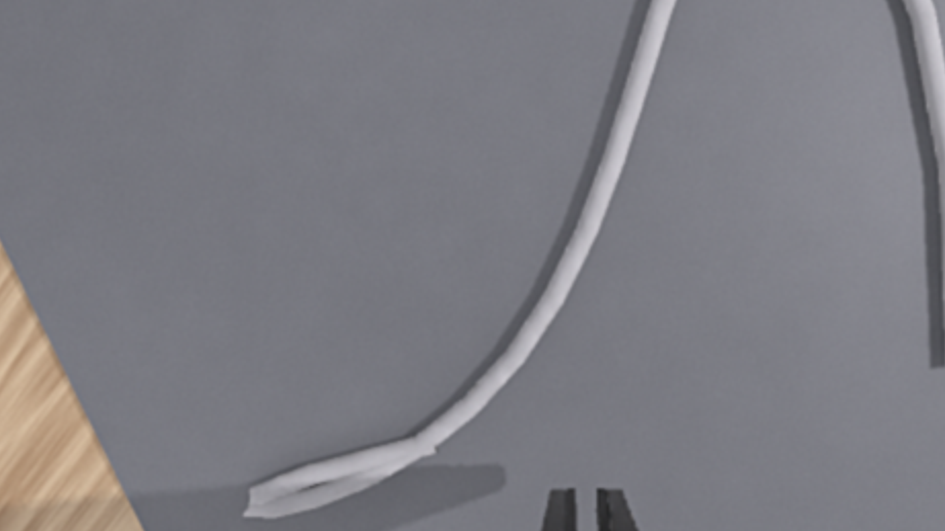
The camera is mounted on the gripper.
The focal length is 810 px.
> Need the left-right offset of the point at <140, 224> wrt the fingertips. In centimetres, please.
9.3cm to the left
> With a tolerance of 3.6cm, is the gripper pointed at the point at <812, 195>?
no
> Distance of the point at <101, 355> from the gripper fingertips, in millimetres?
109mm
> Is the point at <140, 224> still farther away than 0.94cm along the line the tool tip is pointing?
yes
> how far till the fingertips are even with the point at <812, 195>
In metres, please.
0.026m
